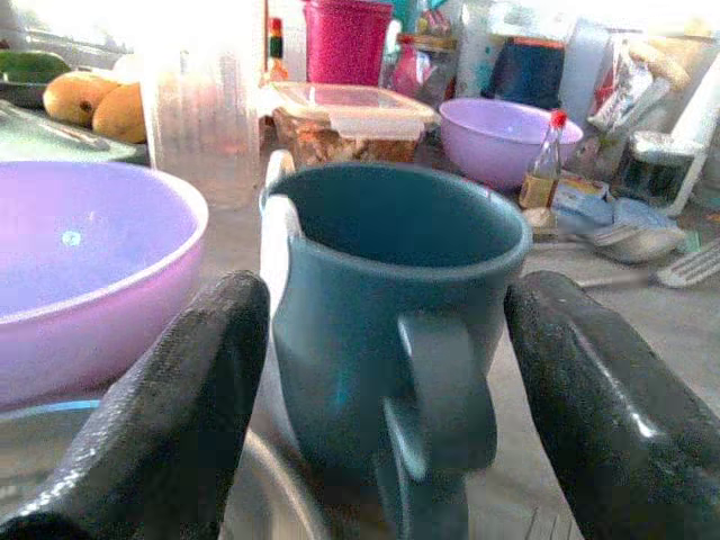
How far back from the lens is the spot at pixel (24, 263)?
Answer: The camera's distance to the spot at pixel (24, 263) comes out to 20.7 cm.
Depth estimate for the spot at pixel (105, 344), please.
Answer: The estimated depth of the spot at pixel (105, 344) from the camera is 15.1 cm.
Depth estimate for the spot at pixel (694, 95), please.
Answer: The spot at pixel (694, 95) lies at roughly 41.7 cm from the camera.
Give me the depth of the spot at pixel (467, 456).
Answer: The spot at pixel (467, 456) has a depth from the camera of 8.0 cm.
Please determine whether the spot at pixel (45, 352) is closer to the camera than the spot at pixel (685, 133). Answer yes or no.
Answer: Yes
